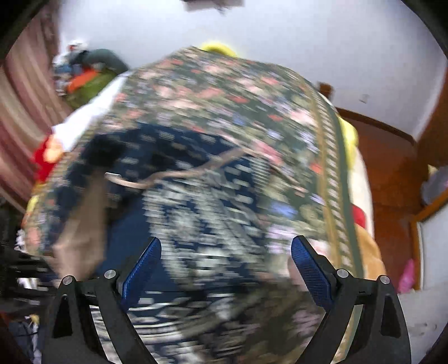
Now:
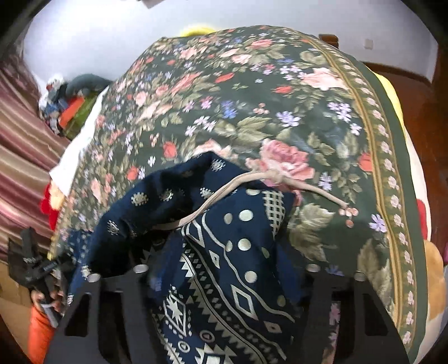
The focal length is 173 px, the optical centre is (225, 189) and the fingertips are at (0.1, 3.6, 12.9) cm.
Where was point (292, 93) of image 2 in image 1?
[280, 121]
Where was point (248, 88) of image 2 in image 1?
[253, 111]
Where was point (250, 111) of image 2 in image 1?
[253, 124]
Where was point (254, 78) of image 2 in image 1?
[258, 106]
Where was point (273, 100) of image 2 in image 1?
[267, 122]
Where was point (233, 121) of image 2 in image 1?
[241, 127]
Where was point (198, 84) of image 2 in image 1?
[218, 97]
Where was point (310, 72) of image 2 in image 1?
[296, 111]
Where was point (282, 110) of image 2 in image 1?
[272, 129]
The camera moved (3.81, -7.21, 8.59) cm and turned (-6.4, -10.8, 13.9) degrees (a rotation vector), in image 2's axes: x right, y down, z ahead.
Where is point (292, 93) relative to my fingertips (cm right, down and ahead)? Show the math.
In image 1: (280, 121)
Lens distortion: too large to triangulate
Depth by eye ≈ 16.4 cm
Right of the camera ≈ 7.6 cm
Down from the camera ≈ -10.9 cm
Offset = (right, down, depth) − fingertips = (7.6, -10.9, 16.4) − (0.1, 3.6, 12.9) = (7.5, -14.5, 3.5) cm
Would the fingertips close on that exact spot? no
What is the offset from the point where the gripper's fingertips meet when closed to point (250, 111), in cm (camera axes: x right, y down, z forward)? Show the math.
In image 1: (253, 124)
Lens distortion: small
With the camera's turn undone = (253, 124) rotated by (6.4, 10.8, -13.9) degrees = (269, 88)
Shift in y = 88 − 111 = -23 px
Pixels from centre = 88 − 189 = -101 px
Depth = (focal length × move down − pixels from centre × move ahead) ÷ shift = (173 × (-7.21) − (-101) × 8.59) ÷ (-23) = (-1247.33 − (-867.59)) ÷ (-23) = -379.74 ÷ (-23) = 16.5 cm
Right of the camera ≈ 2.6 cm
Down from the camera ≈ -8.1 cm
Offset = (right, down, depth) − fingertips = (2.6, -8.1, 16.5) − (0.1, 3.6, 12.9) = (2.5, -11.7, 3.6) cm
Would the fingertips close on that exact spot? no
